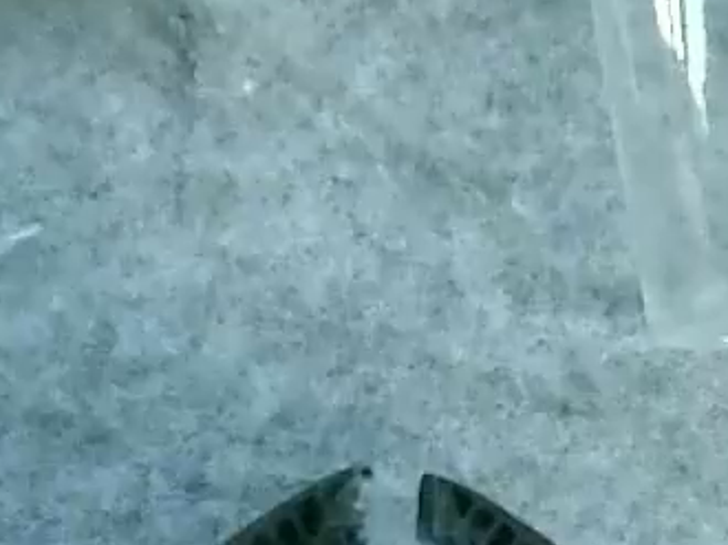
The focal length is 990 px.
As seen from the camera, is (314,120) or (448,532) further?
(314,120)

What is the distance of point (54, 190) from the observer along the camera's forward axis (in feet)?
0.480

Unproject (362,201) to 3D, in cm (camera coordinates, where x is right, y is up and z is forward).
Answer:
(0.0, 1.0, 14.2)

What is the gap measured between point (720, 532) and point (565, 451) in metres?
0.024

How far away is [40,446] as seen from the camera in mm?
139

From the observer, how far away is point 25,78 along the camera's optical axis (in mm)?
150

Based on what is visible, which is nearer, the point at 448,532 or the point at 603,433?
the point at 448,532

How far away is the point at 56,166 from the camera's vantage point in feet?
0.482

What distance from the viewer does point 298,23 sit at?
0.485ft

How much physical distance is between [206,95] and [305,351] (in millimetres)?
40

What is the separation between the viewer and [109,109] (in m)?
0.148

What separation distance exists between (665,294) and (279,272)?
5.5 centimetres

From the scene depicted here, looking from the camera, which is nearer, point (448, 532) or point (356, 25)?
point (448, 532)

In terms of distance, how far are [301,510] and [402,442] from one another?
0.024m

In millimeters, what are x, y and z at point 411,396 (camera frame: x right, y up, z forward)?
(7, -17, 137)

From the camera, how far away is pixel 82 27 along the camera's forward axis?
0.150 m

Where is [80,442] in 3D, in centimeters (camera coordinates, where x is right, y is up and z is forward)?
(-3.8, -2.3, 13.9)

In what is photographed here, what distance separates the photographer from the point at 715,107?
0.464 feet

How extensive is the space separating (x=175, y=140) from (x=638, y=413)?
0.250 ft

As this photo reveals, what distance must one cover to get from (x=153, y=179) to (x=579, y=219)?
0.061 meters

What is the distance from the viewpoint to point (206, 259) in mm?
143
